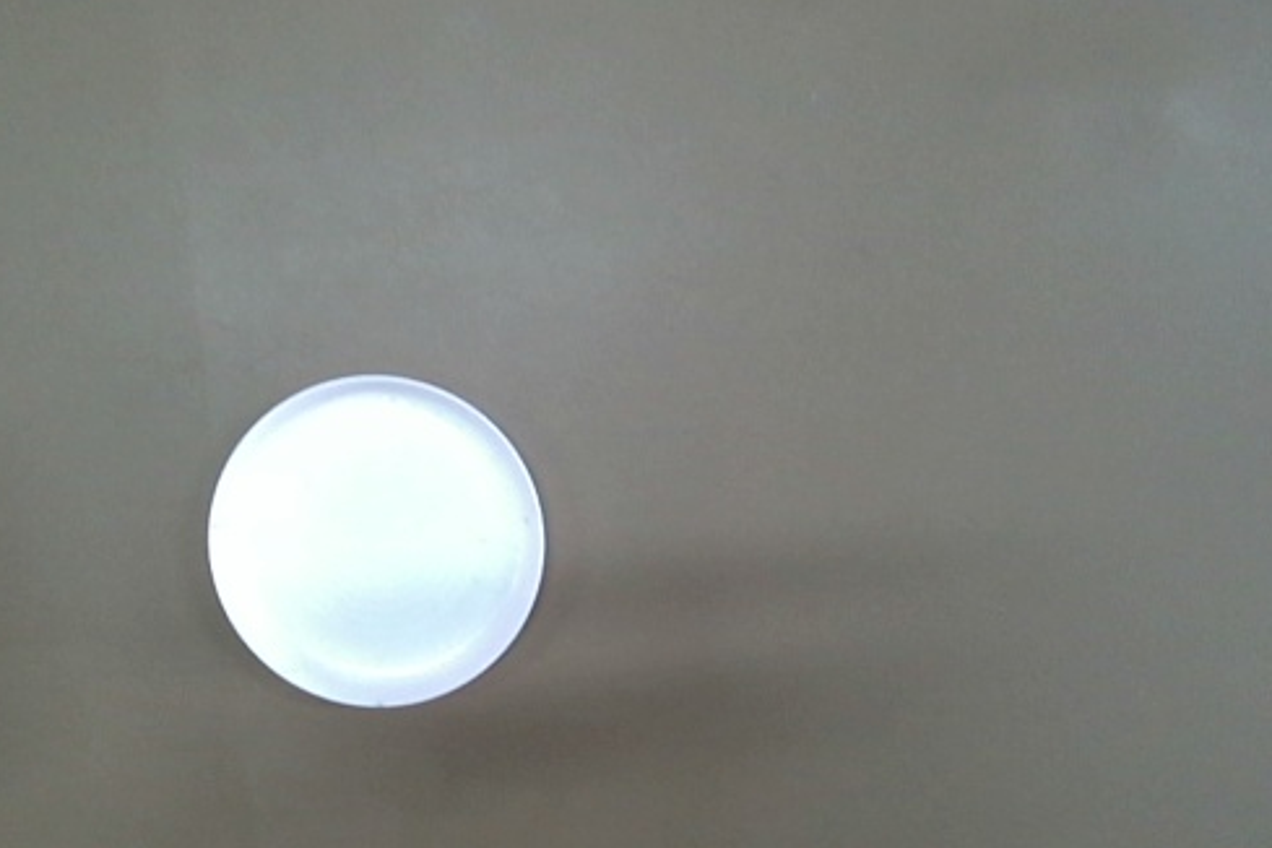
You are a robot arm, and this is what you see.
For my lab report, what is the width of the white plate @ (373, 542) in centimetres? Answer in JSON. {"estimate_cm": 18.6}
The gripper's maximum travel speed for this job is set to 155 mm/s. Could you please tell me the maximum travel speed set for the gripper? The gripper's maximum travel speed is set to 155 mm/s.
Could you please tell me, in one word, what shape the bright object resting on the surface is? Round
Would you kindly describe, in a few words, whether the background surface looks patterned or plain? Plain, with faint soft shadows
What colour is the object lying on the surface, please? The object is white.
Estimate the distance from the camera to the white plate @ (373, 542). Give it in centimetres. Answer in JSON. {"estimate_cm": 57.2}
